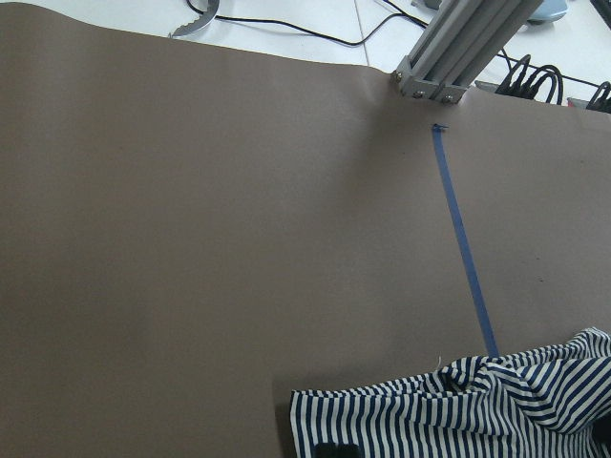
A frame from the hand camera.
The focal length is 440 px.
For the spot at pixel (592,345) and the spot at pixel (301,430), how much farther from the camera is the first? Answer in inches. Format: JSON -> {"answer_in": 4.0}
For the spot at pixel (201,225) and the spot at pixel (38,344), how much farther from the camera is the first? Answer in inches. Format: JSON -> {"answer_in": 2.4}
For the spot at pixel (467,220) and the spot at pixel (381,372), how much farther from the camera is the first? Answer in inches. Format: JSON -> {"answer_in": 3.3}
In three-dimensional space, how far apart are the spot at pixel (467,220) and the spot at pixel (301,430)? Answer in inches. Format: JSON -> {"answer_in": 9.2}
